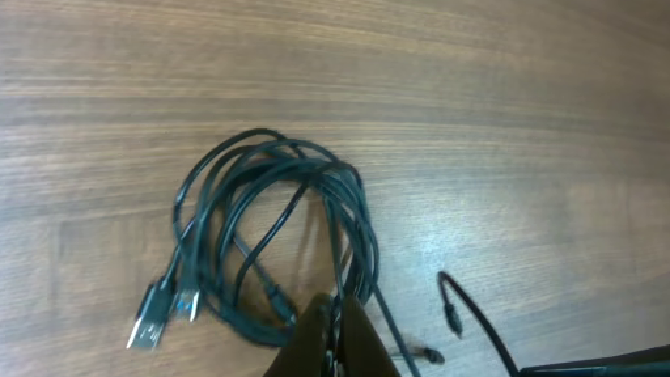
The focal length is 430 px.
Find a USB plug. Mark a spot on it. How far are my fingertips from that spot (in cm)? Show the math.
Where the fingertips would meet: pixel (336, 315), depth ≈ 9.5 cm
USB plug: pixel (152, 314), depth ≈ 21.1 cm
Ahead = object depth - fingertip depth = 21.1 - 9.5 = 11.6 cm
Right of the fingertips ≈ -9.3 cm
Down from the fingertips ≈ 4.1 cm
Straight-line distance = √(ahead² + right² + down²) = √(11.6² + (-9.3)² + 4.1²) = 15.4 cm
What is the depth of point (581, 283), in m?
0.374
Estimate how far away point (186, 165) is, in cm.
23.0
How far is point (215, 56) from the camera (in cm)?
24.5
